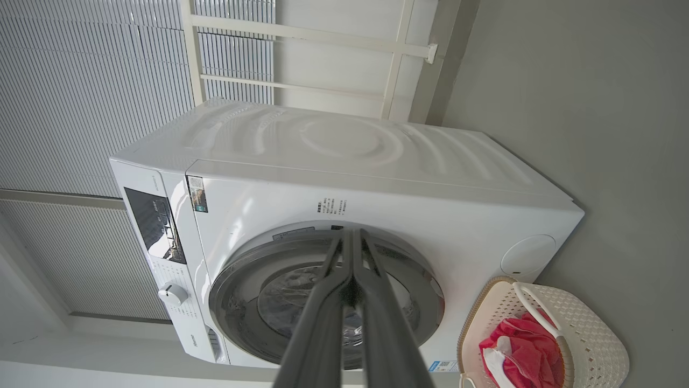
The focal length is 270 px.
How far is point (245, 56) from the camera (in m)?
1.120
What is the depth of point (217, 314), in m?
0.494
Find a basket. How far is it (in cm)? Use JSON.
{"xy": [592, 348], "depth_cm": 35.7}
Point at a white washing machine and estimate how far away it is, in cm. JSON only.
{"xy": [252, 177], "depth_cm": 41.4}
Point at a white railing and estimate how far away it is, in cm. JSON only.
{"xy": [395, 46], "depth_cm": 103.8}
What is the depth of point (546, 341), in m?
0.428
